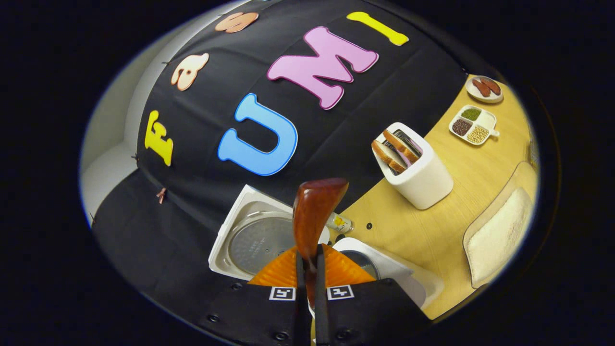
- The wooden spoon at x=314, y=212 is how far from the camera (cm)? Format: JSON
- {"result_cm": 9.4}
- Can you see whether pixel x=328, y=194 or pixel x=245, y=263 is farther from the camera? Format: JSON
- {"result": "pixel x=245, y=263"}
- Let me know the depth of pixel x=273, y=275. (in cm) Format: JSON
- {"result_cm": 8.2}
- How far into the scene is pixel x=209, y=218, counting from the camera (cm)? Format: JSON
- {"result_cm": 65.4}
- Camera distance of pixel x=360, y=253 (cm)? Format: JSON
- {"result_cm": 24.1}
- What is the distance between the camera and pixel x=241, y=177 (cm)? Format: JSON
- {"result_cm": 61.6}
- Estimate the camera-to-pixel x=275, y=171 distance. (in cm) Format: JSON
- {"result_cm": 62.2}
